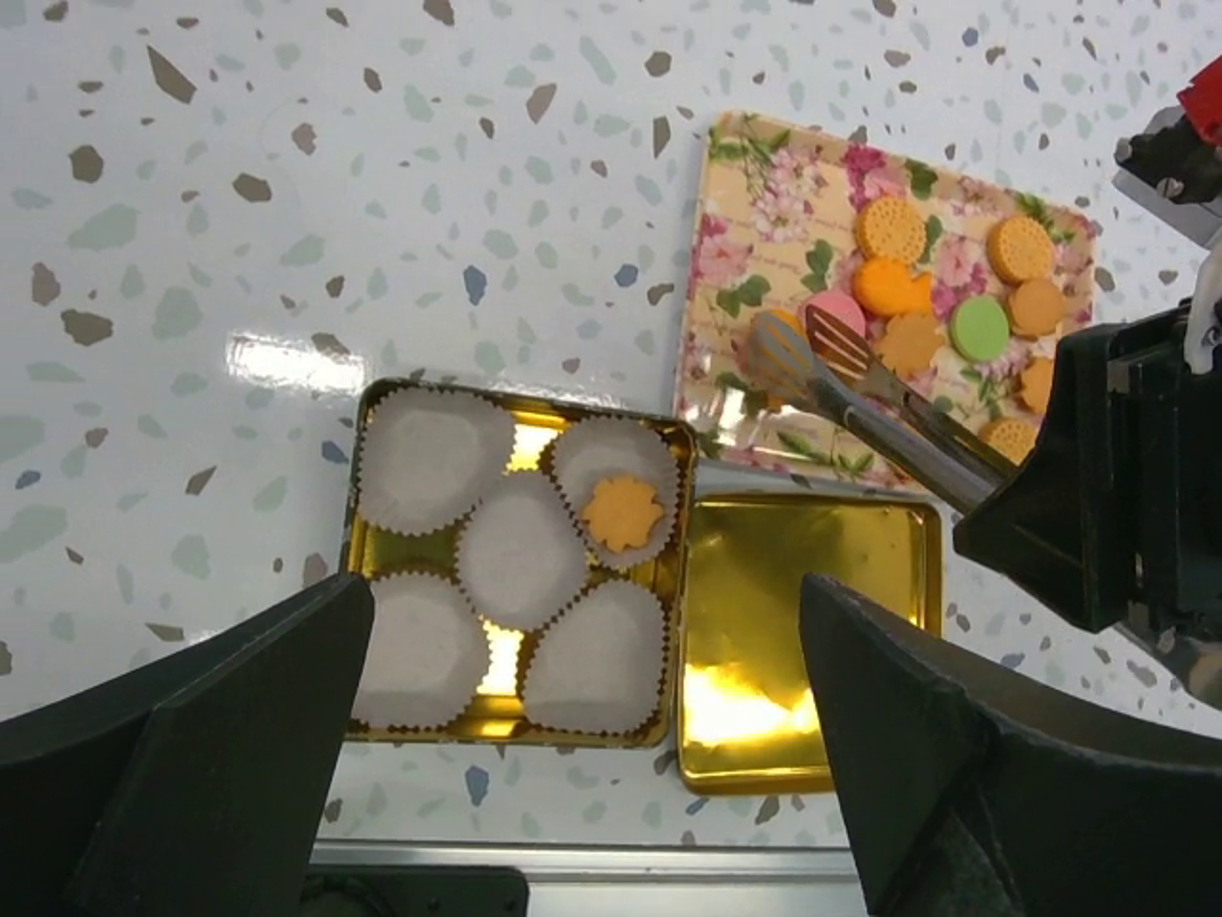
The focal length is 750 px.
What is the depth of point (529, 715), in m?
0.390
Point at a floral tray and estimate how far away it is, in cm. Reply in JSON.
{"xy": [787, 190], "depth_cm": 46.7}
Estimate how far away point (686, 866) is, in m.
0.428
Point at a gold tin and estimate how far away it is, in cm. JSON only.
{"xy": [749, 721], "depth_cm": 44.4}
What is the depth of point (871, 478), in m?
0.462
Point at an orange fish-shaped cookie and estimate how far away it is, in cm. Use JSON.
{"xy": [888, 291], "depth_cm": 45.9}
